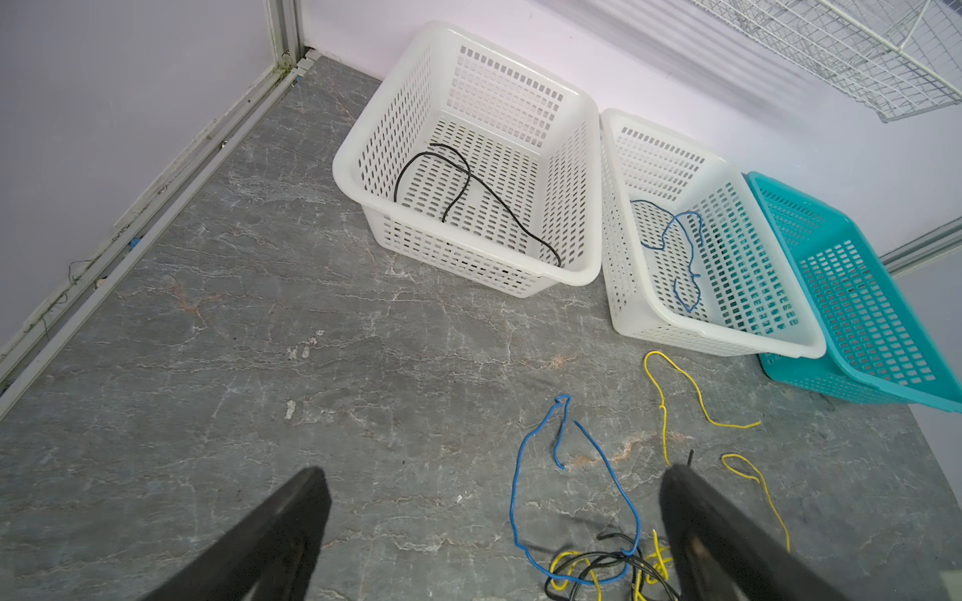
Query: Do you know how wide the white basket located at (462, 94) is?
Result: ~26.4 centimeters
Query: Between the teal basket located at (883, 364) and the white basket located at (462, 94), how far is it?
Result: ~76.9 centimeters
